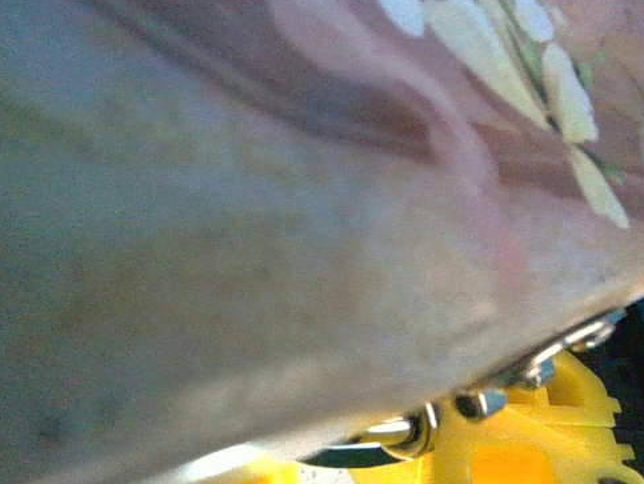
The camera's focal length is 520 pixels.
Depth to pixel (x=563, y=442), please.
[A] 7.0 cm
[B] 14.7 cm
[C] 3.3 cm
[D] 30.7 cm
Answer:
A
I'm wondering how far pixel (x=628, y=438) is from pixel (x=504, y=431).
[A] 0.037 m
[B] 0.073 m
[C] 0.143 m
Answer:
B
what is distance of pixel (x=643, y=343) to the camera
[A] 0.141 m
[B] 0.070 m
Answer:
A
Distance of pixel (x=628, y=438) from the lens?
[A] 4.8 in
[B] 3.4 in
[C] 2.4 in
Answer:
A
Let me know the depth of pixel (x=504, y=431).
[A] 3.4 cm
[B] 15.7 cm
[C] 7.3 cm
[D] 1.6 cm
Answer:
C
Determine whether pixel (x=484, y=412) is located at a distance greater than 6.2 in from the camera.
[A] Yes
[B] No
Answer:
B
